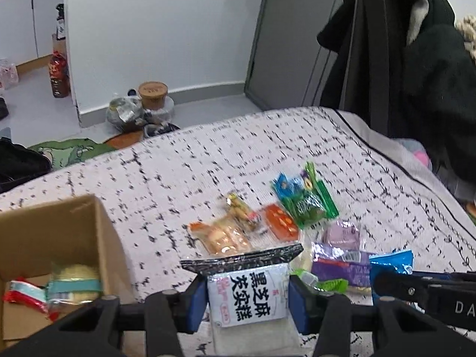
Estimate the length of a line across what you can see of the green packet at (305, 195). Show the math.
Actual size ≈ 5.7 cm
Edges: (284, 207), (325, 186)
Size in pixels = √((325 − 284)² + (207 − 186)²) = 46 px
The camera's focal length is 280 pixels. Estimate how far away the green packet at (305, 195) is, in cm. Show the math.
Depth = focal length × actual size ÷ size in pixels = 280 × 5.7 ÷ 46 = 34.7 cm
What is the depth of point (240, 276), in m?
0.143
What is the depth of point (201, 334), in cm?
24.1
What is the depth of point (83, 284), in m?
0.224
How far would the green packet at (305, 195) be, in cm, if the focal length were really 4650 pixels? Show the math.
Depth = focal length × actual size ÷ size in pixels = 4650 × 5.7 ÷ 46 = 576.2 cm
